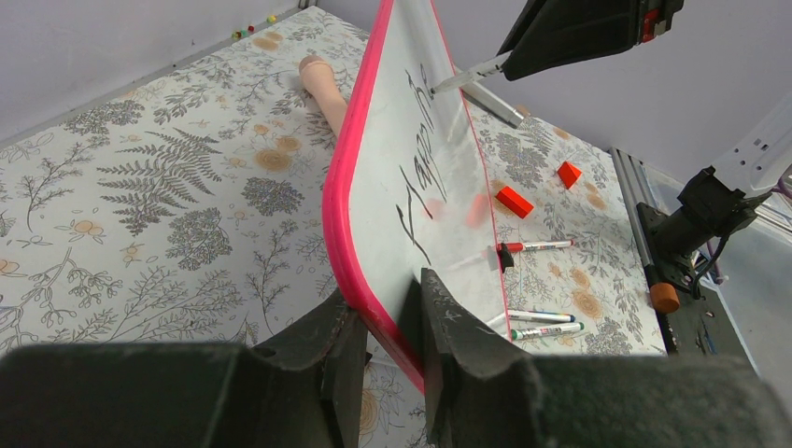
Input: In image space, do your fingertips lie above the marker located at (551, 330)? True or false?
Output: True.
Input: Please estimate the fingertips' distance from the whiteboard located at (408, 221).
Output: About 0.9 in straight-line.
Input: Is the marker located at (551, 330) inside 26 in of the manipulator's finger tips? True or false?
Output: true
